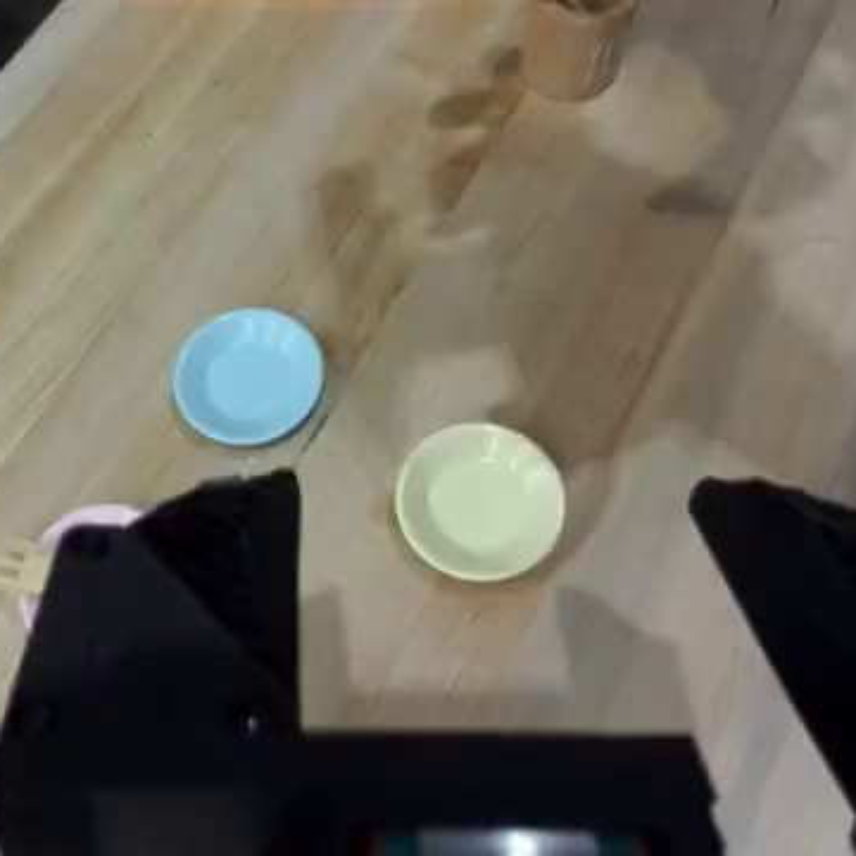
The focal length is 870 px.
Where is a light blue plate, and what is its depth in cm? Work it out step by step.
Location: (248, 372)
Edges: (174, 378), (322, 378)
Apparent size = 322 - 174 = 148 px
True size ≈ 7.8 cm
Depth = focal length × true size / apparent size = 870 × 7.8 / 148 = 45.9 cm
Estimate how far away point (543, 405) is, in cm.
44.0
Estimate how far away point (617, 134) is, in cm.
50.1
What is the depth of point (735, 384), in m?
0.433
